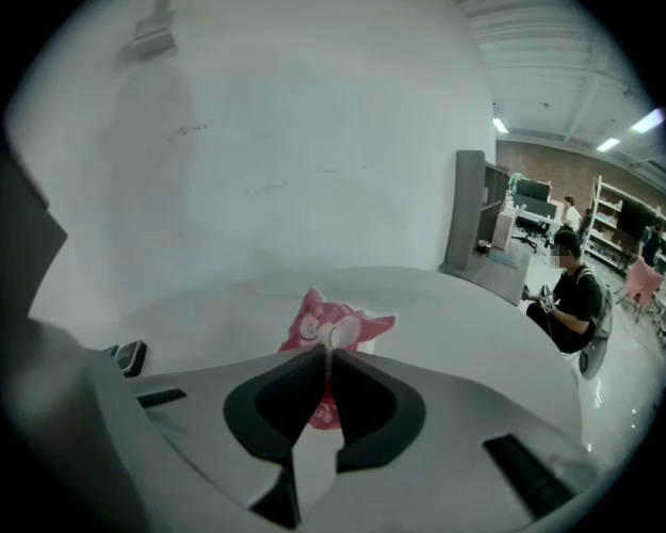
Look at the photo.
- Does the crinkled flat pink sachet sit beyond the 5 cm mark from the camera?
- Yes
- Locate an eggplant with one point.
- I don't see the eggplant anywhere in the frame.
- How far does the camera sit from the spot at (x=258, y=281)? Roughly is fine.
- The estimated depth of the spot at (x=258, y=281) from the camera is 30 cm.
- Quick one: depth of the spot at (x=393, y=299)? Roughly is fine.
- The distance from the camera to the spot at (x=393, y=299) comes out to 23 cm.
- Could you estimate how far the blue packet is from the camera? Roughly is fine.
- I don't see the blue packet anywhere in the frame.
